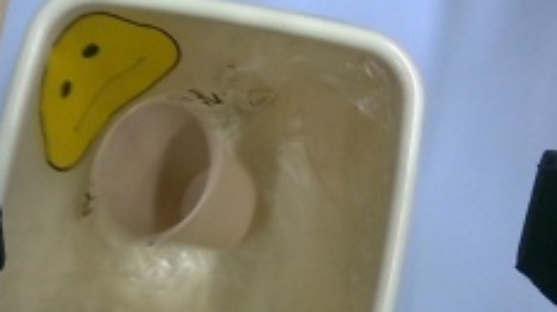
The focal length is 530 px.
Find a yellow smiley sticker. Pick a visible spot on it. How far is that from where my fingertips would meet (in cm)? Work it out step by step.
Where the fingertips would meet: pixel (255, 182), depth ≈ 11.4 cm
Yellow smiley sticker: pixel (112, 56), depth ≈ 24.5 cm
Forward = object depth − fingertip depth = 24.5 − 11.4 = 13.1 cm
Right of the fingertips ≈ -5.5 cm
Down from the fingertips ≈ -5.0 cm
Distance = √(forward² + right² + down²) = √(13.1² + (-5.5)² + (-5.0)²) = 15.1 cm
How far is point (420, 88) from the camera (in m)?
0.20
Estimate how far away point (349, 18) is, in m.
0.35
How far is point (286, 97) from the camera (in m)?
0.28
